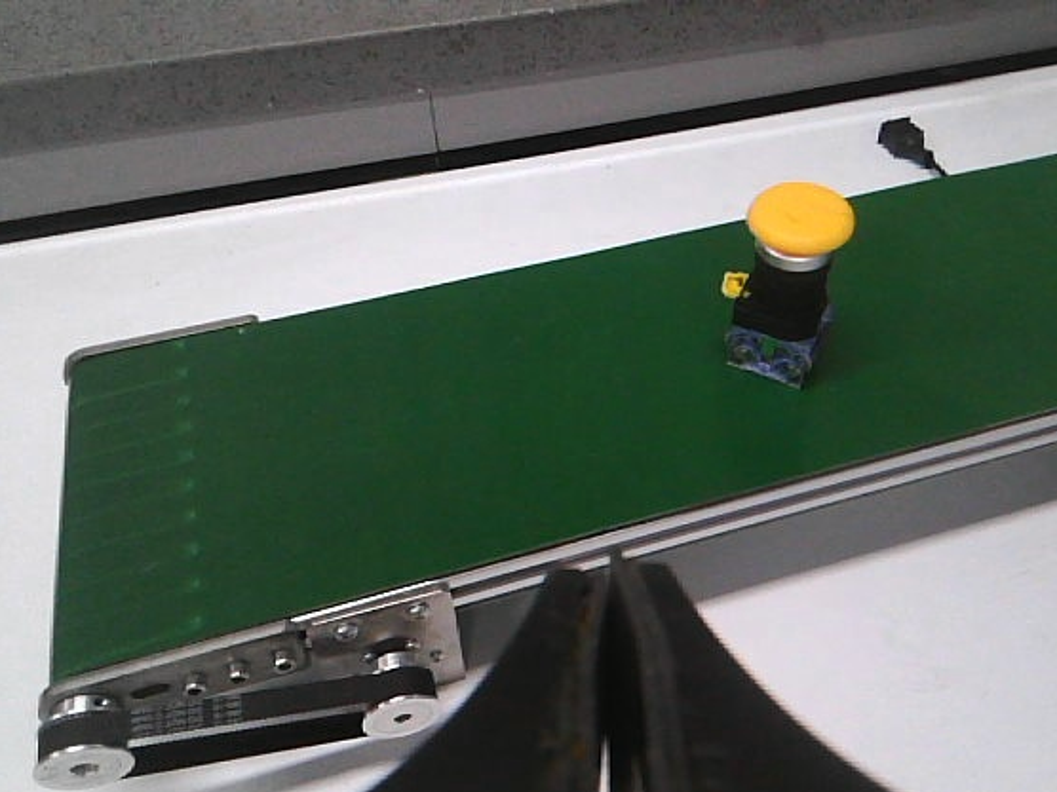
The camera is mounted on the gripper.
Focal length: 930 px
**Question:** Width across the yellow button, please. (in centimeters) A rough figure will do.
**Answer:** 4 cm

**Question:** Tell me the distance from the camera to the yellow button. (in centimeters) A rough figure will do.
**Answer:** 33 cm

